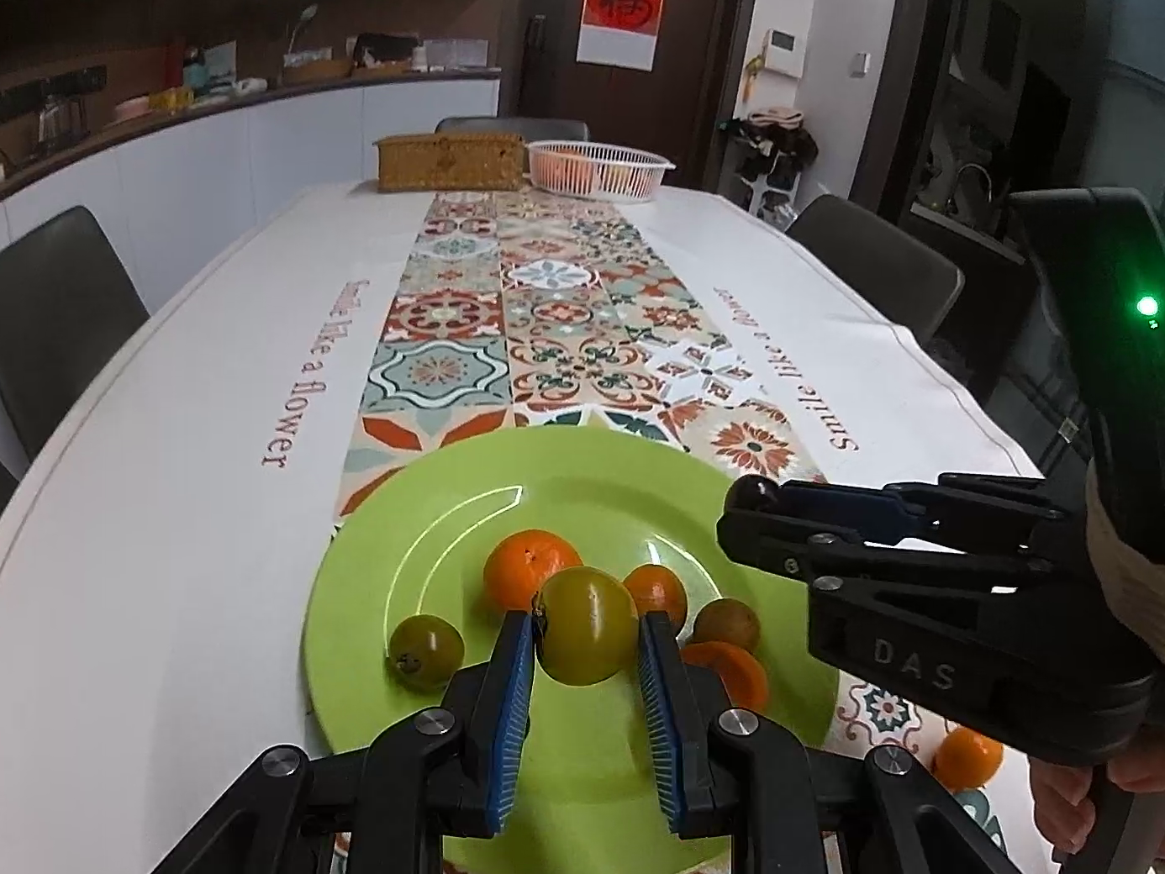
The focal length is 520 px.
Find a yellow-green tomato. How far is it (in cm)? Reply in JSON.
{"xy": [583, 607], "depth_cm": 11.7}
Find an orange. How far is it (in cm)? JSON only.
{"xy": [523, 558], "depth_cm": 18.9}
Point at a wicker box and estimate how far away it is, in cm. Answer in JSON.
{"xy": [466, 160], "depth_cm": 71.7}
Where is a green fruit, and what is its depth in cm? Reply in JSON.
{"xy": [424, 652], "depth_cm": 16.7}
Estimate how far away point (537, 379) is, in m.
0.343
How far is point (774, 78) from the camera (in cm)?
154.6
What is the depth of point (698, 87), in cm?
171.8
